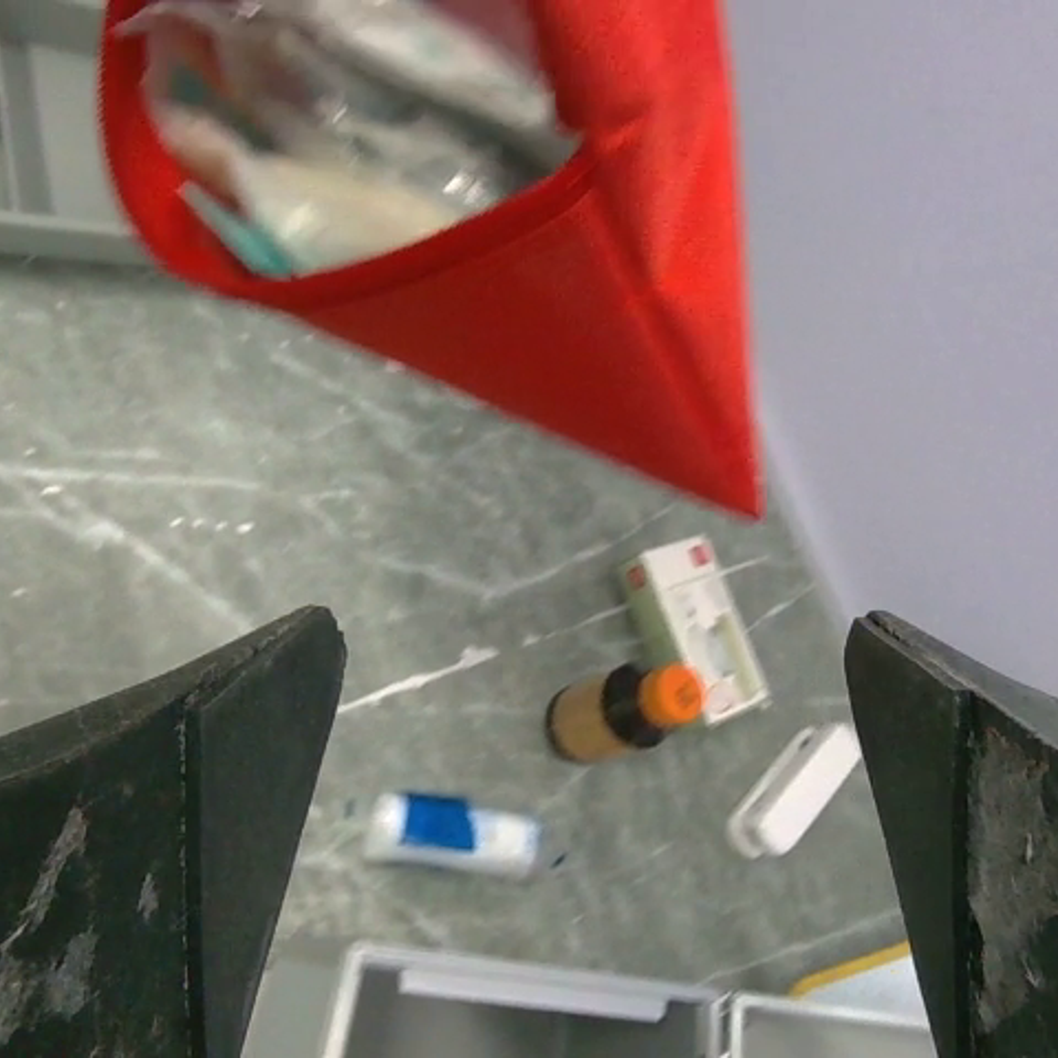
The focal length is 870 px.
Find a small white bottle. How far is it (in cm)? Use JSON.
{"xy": [415, 827], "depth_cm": 39.6}
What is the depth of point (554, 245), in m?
0.142
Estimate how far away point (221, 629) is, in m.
0.407
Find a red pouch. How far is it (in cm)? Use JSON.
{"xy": [580, 307], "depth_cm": 15.3}
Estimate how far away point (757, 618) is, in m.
0.607
